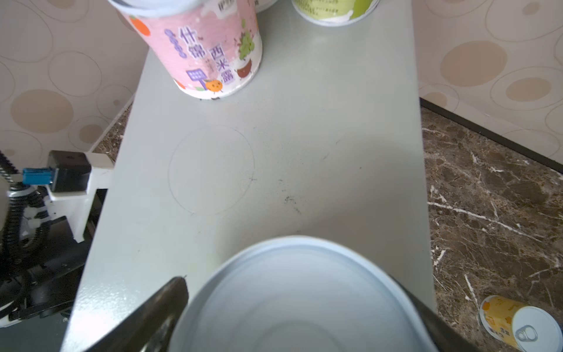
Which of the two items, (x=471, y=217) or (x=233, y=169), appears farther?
(x=471, y=217)

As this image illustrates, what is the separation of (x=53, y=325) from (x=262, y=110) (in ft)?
2.267

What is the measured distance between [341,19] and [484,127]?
22.98 inches

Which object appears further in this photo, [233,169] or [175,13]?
[233,169]

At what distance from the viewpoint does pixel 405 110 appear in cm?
13.3

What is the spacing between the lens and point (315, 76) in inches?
5.71

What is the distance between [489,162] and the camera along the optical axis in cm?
46.1

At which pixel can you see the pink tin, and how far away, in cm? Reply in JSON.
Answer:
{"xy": [210, 51], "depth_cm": 11.3}

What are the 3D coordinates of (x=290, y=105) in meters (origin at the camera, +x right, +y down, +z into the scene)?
(0.006, -0.046, 0.141)

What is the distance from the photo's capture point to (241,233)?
12.2 centimetres

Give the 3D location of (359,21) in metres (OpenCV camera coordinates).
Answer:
(0.061, -0.112, 0.154)

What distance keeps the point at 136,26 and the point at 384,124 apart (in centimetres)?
15.0

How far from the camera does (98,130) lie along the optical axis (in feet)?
1.966

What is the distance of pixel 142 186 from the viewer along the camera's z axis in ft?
0.442

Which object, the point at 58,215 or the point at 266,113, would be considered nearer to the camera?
the point at 266,113

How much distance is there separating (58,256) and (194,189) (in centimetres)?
21.8

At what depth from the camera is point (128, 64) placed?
582 millimetres

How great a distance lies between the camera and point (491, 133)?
0.493 m
